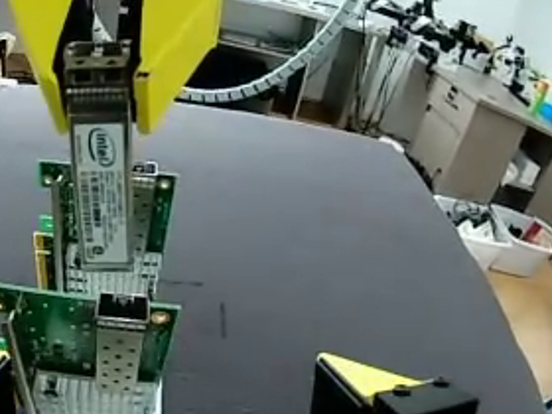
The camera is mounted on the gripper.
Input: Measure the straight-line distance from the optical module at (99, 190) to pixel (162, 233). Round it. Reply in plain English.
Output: 0.08 meters or so.
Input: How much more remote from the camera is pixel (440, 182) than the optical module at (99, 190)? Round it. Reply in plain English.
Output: Approximately 1.80 meters.
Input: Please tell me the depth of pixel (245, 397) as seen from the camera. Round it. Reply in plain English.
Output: Estimated at 0.26 meters.
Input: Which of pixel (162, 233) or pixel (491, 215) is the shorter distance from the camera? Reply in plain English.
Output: That would be pixel (162, 233).
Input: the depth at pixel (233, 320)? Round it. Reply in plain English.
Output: I'd estimate 0.32 meters.
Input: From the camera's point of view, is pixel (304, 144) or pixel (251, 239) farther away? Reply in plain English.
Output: Farther: pixel (304, 144)
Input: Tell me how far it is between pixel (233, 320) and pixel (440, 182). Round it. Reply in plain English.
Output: It's about 1.83 meters.
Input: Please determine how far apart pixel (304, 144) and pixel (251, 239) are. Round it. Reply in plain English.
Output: Estimated: 0.26 meters.
